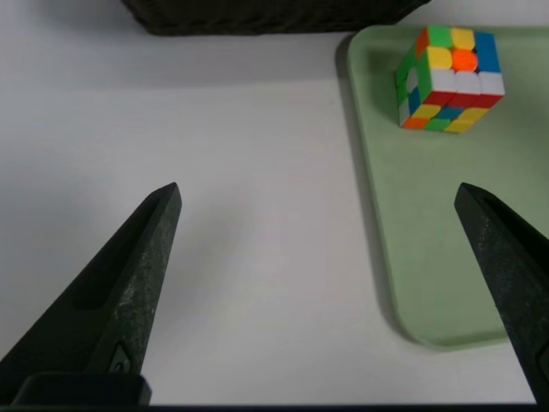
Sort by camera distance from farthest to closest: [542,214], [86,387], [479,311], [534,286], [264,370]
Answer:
[542,214]
[479,311]
[264,370]
[534,286]
[86,387]

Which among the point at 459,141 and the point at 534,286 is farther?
the point at 459,141

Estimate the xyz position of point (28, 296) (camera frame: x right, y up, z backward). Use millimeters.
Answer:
(-161, -59, -244)

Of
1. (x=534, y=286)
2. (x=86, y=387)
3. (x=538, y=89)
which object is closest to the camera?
(x=86, y=387)

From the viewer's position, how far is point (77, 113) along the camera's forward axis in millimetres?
283

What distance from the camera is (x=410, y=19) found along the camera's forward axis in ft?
1.115

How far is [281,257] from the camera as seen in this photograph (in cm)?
26.6

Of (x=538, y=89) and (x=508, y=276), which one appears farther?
(x=538, y=89)

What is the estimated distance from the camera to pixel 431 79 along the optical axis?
254 mm

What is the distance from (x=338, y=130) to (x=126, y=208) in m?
0.174

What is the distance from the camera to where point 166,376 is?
238mm

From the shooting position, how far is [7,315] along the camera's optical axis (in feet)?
0.787

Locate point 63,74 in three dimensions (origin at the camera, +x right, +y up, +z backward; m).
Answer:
(-0.165, 0.103, -0.290)

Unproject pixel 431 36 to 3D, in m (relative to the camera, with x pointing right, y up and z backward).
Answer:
(0.114, 0.122, -0.262)

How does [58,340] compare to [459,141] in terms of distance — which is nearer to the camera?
[58,340]

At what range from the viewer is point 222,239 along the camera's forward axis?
0.266 metres

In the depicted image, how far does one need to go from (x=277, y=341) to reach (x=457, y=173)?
0.195 metres

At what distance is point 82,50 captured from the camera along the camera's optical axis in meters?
0.297

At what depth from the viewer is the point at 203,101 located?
0.967 ft

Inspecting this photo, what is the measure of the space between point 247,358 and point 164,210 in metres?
0.172

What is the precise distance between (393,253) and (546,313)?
200 mm

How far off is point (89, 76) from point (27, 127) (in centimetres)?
6.0

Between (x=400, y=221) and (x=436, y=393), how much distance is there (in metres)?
0.122
